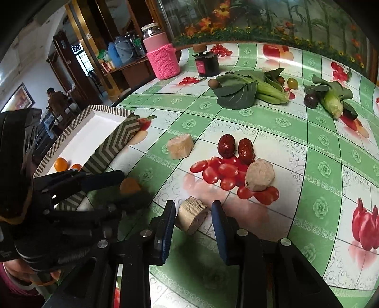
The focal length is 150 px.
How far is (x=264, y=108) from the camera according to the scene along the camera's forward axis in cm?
19.2

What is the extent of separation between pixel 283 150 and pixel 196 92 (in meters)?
0.208

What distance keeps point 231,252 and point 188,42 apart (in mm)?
1395

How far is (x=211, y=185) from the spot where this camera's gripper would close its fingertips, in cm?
3.1

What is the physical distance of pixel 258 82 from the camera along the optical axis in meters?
0.188

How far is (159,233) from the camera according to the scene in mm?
77

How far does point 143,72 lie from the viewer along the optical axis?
3.804 feet

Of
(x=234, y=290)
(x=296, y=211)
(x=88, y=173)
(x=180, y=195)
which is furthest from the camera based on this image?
(x=88, y=173)

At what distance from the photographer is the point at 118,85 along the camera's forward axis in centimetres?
162.0

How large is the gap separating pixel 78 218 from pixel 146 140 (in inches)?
6.16

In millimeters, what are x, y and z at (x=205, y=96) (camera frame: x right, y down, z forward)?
(28, -133, 246)

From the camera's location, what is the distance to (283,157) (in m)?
0.138

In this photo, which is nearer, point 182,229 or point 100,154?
point 182,229

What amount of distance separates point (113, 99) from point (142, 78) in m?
1.047

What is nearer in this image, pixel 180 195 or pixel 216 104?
pixel 180 195

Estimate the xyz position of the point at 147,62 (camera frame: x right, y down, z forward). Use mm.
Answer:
(-403, -991, 1069)

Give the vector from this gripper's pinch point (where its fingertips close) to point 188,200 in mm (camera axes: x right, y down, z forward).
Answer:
(-3, -11, -12)

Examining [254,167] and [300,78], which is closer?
[254,167]

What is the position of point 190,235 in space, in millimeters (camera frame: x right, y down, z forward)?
(0, 60, 120)

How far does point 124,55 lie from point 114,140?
1487mm

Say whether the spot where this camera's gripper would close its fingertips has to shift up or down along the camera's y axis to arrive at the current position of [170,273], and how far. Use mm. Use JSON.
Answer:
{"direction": "down", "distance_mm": 55}

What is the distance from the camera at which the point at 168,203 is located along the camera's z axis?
0.114 meters

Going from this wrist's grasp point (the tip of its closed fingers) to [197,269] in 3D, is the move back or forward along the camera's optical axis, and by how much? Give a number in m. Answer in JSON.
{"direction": "back", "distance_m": 0.028}

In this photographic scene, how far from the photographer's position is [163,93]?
1.005 feet

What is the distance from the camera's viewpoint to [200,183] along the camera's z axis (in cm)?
14.8

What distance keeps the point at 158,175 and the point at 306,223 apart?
0.539 feet

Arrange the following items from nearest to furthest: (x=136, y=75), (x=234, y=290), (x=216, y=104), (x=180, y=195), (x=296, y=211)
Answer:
(x=234, y=290), (x=296, y=211), (x=180, y=195), (x=216, y=104), (x=136, y=75)
